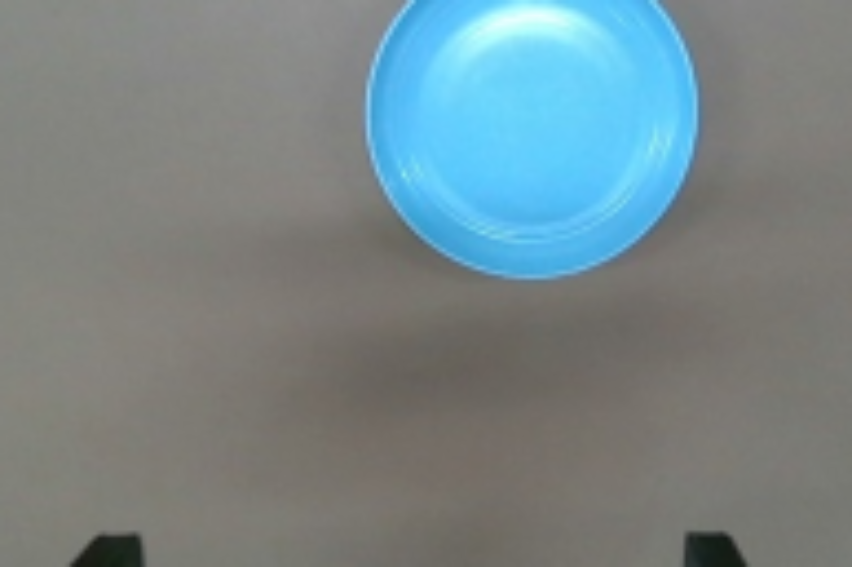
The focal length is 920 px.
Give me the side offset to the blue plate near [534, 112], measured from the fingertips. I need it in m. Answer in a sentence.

I'd say 0.046 m right.

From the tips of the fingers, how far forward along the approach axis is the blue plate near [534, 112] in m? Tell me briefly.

Roughly 0.408 m ahead of the tips.

